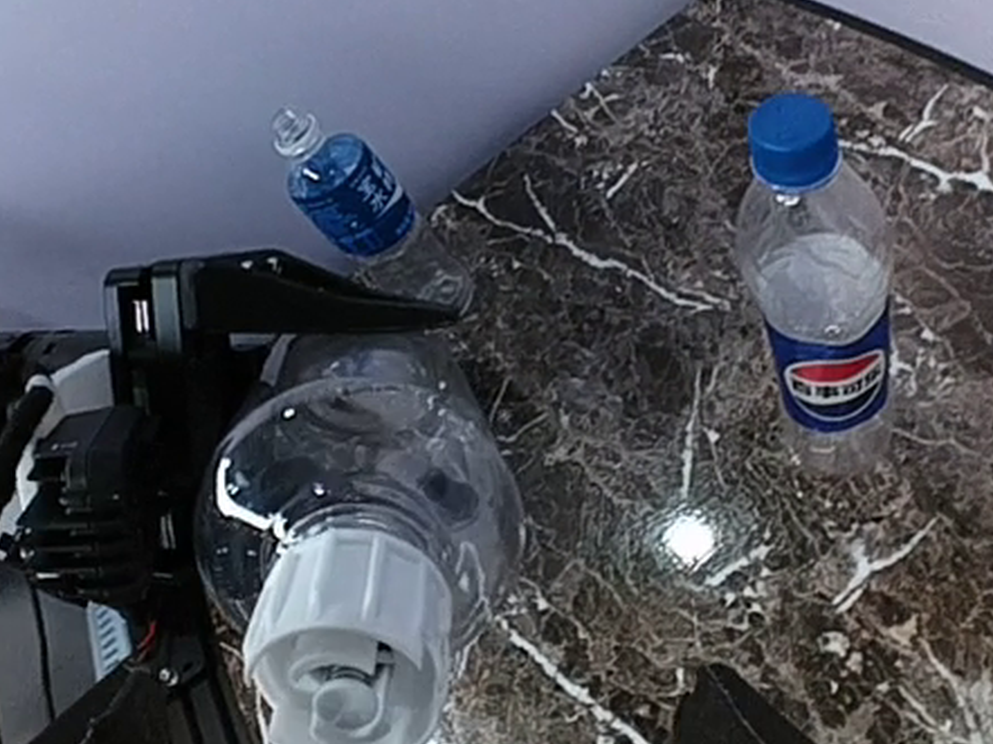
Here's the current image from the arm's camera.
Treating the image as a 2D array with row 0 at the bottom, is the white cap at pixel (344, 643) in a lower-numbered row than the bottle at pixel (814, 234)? yes
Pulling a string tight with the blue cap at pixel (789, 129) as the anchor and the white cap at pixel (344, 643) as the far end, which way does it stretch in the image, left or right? left
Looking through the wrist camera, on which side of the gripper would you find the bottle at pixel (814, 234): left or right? right
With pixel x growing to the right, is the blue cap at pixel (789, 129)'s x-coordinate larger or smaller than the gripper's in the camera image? larger
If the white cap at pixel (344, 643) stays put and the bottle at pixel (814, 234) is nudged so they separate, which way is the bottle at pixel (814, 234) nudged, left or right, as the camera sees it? right
